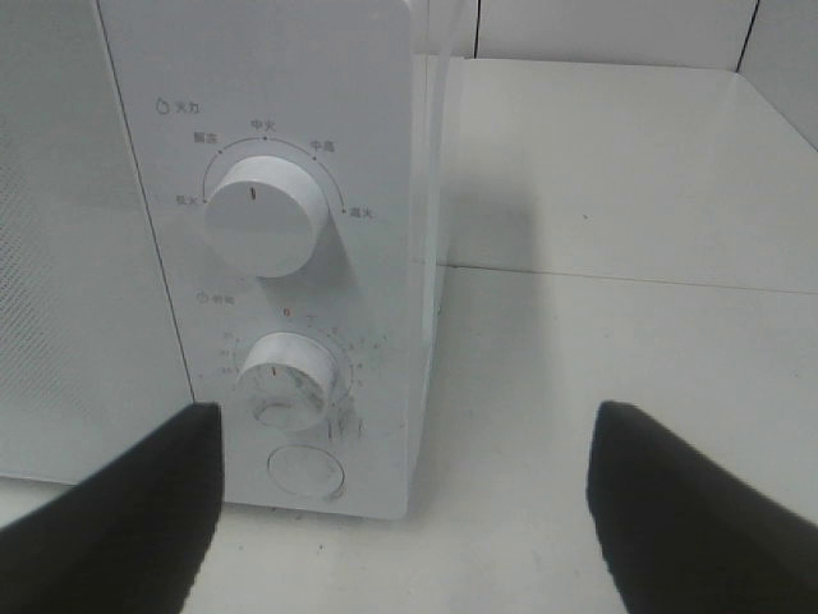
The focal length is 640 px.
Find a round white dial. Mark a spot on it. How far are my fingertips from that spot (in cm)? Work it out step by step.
Where the fingertips would meet: pixel (409, 449), depth ≈ 12.0 cm
Round white dial: pixel (269, 211), depth ≈ 20.0 cm
Ahead = object depth − fingertip depth = 20.0 − 12.0 = 8.0 cm
Right of the fingertips ≈ -4.4 cm
Down from the fingertips ≈ -5.4 cm
Straight-line distance = √(ahead² + right² + down²) = √(8.0² + (-4.4)² + (-5.4)²) = 10.6 cm
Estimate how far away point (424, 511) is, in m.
0.33
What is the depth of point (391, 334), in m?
0.24
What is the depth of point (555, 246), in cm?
54.8
